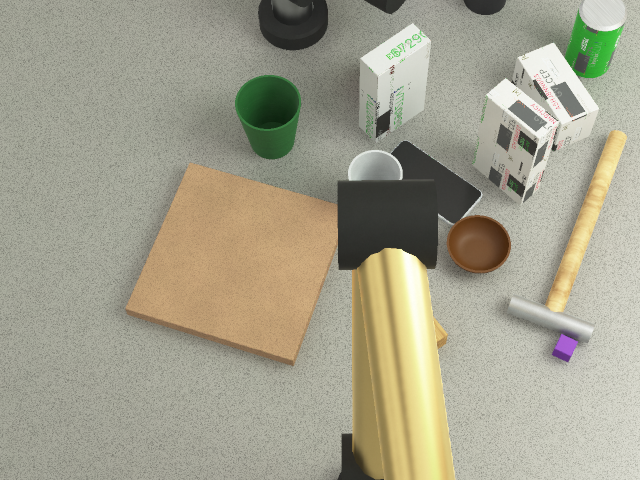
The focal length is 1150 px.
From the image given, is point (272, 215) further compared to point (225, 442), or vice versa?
point (272, 215)

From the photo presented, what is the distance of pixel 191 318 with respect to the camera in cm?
148.9

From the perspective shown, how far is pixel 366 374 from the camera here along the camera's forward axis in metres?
1.101

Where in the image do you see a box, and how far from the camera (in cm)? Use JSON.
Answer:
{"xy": [393, 82], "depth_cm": 151.7}

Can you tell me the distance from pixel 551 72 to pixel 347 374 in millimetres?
507

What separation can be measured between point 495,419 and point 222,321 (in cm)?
37.0

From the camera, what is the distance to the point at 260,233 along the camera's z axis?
5.058ft

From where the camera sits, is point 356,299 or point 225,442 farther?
point 225,442

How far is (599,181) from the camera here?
5.120 feet

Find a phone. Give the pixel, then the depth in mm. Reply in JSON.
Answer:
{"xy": [448, 182], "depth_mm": 1585}

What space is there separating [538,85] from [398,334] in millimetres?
736

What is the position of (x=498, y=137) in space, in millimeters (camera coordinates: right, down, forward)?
(233, -134, 1494)

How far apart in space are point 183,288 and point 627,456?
1.979ft

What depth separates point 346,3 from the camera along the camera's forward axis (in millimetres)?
1735

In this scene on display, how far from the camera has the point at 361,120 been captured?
5.302 feet

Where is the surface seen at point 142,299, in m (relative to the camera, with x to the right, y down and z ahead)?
(-0.233, 0.078, 1.503)

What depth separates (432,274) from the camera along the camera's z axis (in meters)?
1.533

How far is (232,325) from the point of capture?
1484 millimetres
